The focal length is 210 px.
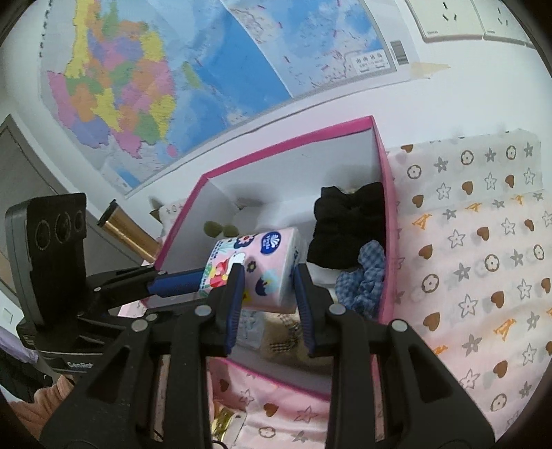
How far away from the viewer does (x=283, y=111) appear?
25.3cm

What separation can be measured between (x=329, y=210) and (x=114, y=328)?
230 millimetres

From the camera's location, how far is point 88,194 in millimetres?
980

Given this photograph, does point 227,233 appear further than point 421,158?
Yes

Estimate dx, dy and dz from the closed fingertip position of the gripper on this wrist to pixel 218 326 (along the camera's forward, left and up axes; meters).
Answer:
(-0.057, 0.020, -0.005)

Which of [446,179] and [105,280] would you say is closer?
[105,280]

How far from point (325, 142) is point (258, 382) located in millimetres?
291

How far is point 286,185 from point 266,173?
0.036m

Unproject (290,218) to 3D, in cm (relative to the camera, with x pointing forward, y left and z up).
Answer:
(32.3, -3.4, -0.2)

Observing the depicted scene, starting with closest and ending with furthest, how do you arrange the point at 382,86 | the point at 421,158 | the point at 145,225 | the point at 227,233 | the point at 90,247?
the point at 382,86 < the point at 421,158 < the point at 227,233 < the point at 145,225 < the point at 90,247

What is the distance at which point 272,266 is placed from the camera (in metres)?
0.122

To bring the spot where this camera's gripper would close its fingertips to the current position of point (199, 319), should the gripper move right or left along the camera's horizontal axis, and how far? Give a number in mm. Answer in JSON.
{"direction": "left", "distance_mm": 27}

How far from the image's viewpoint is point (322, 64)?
0.183 meters

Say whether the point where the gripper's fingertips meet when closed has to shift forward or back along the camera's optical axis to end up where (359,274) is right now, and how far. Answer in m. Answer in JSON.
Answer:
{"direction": "forward", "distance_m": 0.052}

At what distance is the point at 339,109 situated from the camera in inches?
8.81

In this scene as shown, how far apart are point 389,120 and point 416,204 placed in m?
0.108

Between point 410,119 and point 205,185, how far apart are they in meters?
0.333

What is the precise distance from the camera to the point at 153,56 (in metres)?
0.215

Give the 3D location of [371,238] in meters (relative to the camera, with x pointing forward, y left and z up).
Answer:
(0.191, -0.102, -0.020)

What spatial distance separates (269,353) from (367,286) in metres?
0.117

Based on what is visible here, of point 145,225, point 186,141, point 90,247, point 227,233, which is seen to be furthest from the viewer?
point 90,247

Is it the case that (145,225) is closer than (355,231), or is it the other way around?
(355,231)

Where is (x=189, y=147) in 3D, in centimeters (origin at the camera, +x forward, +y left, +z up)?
(36.6, 14.7, 13.2)

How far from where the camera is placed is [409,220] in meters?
0.216

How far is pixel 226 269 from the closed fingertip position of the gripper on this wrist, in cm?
3.1

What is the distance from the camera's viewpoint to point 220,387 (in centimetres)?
20.6

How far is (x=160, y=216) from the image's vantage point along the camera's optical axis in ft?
1.960
